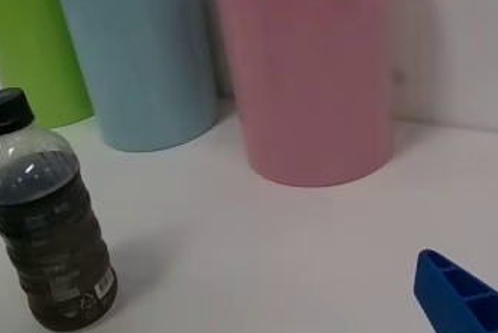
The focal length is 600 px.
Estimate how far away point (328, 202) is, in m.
0.531
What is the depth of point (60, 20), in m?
0.740
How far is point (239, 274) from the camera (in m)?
0.465
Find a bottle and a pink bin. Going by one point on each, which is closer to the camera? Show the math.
Bottle: at (48, 225), depth ~ 40.0 cm
Pink bin: at (301, 51), depth ~ 50.0 cm
Depths: 40.0 < 50.0
Closer to the camera: bottle
